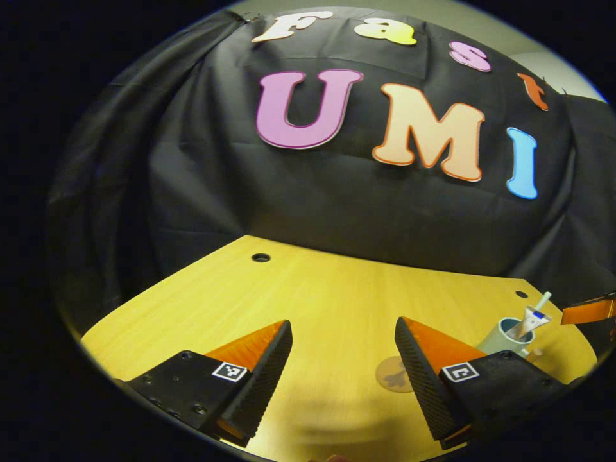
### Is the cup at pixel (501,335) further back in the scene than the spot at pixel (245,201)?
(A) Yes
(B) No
(B)

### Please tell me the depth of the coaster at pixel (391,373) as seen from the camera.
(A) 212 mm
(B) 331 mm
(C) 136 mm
(A)

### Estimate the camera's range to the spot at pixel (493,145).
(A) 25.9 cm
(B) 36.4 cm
(B)

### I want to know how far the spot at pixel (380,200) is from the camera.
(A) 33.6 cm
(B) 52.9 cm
(B)

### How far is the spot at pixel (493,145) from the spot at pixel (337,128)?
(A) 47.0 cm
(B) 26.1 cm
(A)

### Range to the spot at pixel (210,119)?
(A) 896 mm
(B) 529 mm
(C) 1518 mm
(B)

